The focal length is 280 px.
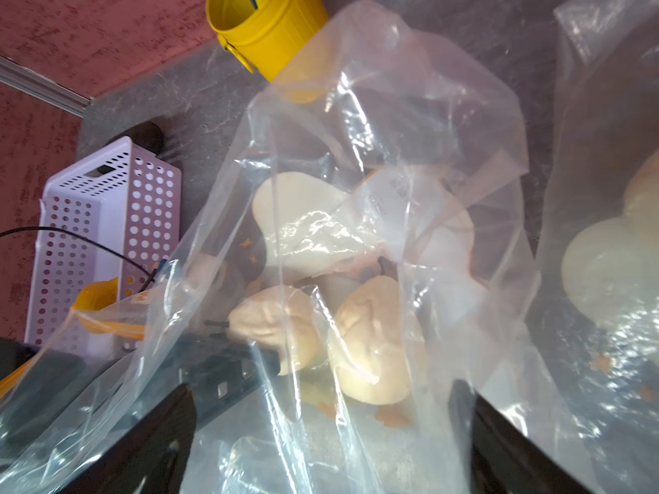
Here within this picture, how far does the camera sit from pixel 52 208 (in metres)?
0.45

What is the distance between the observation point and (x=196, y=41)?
0.45 metres

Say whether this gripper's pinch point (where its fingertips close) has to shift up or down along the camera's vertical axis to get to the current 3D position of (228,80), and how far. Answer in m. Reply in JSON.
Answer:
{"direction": "up", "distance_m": 0.280}

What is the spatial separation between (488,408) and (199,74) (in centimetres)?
53.1

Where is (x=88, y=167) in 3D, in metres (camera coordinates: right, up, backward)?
(-0.366, 0.112, -0.405)

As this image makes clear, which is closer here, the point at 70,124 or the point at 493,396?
the point at 493,396

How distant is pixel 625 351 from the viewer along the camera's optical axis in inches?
7.49

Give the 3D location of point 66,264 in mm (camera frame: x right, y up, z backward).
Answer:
(-452, -28, -459)

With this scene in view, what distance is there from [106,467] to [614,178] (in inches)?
11.93

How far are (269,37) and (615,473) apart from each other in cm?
39.4

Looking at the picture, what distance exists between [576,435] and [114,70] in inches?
32.61

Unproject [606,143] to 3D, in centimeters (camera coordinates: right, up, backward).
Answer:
(20.0, 7.0, -20.7)

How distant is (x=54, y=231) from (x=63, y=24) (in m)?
0.32

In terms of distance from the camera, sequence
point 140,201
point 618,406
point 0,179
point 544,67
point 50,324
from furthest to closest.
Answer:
point 0,179 > point 50,324 > point 140,201 > point 544,67 > point 618,406

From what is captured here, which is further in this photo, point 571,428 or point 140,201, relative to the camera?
point 140,201

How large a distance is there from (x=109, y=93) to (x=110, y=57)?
3.26 inches

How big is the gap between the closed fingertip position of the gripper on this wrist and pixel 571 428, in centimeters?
20.7

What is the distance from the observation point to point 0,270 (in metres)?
0.54

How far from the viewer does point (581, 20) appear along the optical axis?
221 mm

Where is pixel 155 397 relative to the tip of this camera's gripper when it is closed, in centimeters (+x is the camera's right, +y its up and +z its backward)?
(-12.9, -5.7, -11.0)

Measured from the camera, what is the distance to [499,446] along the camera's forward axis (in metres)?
0.07

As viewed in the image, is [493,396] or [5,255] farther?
[5,255]

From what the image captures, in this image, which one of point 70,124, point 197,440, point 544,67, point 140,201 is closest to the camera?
point 544,67

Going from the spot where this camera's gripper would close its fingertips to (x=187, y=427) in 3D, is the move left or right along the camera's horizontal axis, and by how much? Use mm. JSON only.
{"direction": "left", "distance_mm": 44}

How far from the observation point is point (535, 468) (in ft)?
0.20

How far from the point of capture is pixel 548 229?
21.5 centimetres

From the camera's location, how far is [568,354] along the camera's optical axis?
20.2cm
